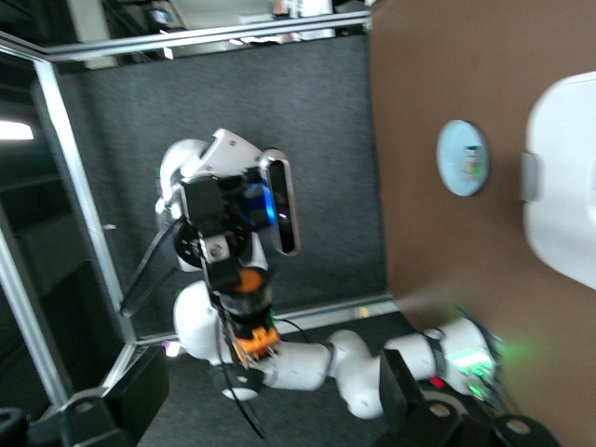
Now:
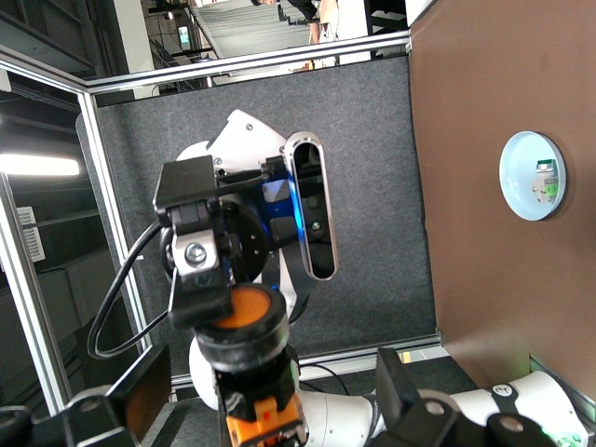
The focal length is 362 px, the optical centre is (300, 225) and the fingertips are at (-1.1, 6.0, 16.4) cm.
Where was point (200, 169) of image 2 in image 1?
[211, 193]
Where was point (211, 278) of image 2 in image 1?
[226, 264]
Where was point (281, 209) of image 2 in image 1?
[257, 203]
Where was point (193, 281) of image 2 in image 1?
[215, 266]
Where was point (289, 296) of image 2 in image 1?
[262, 265]
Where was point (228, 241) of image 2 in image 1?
[232, 239]
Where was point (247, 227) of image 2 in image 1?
[234, 220]
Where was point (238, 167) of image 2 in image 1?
[225, 173]
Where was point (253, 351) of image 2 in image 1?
[253, 303]
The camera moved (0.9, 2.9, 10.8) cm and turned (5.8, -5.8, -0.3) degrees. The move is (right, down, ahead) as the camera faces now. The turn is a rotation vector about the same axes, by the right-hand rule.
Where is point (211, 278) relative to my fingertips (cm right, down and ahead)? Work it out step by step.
Same point in image 1: (226, 264)
Lens distortion: small
With the camera's turn undone = (226, 264) rotated by (-5.8, 5.8, 0.3) degrees = (262, 300)
Shift in x = 262 − 211 = 51 px
Pixels from centre = 262 − 300 = -38 px
Depth = (focal length × move right − pixels from centre × move ahead) ÷ shift = (362 × 0.9 − (-38) × 10.8) ÷ 51 = (325.8 − (-410.4)) ÷ 51 = 736.2 ÷ 51 = 14.4 cm
Right of the camera = (x − centre x) × depth ÷ focal length = (211 − 300) × 14.4 ÷ 362 = -3.5 cm
Down from the camera = (y − centre y) × depth ÷ focal length = (278 − 225) × 14.4 ÷ 362 = 2.1 cm
Offset = (right, down, depth) − fingertips = (-3.5, 2.1, 14.4) − (-1.1, 6.0, 16.4) = (-2.4, -3.9, -2.0) cm
If I closed now, would that point be between the fingertips? no
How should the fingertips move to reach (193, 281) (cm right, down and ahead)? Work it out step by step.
Same point in image 1: (215, 266)
Lens distortion: small
With the camera's turn undone = (215, 266) rotated by (-5.8, 5.8, 0.3) degrees = (252, 302)
Shift in x = 252 − 193 = 59 px
Pixels from centre = 252 − 300 = -48 px
Depth = (focal length × move right − pixels from centre × move ahead) ÷ shift = (362 × 0.9 − (-48) × 10.8) ÷ 59 = (325.8 − (-518.4)) ÷ 59 = 844.2 ÷ 59 = 14.3 cm
Right of the camera = (x − centre x) × depth ÷ focal length = (193 − 300) × 14.3 ÷ 362 = -4.2 cm
Down from the camera = (y − centre y) × depth ÷ focal length = (281 − 225) × 14.3 ÷ 362 = 2.2 cm
Offset = (right, down, depth) − fingertips = (-4.2, 2.2, 14.3) − (-1.1, 6.0, 16.4) = (-3.1, -3.8, -2.1) cm
If I closed now, would that point be between the fingertips? no
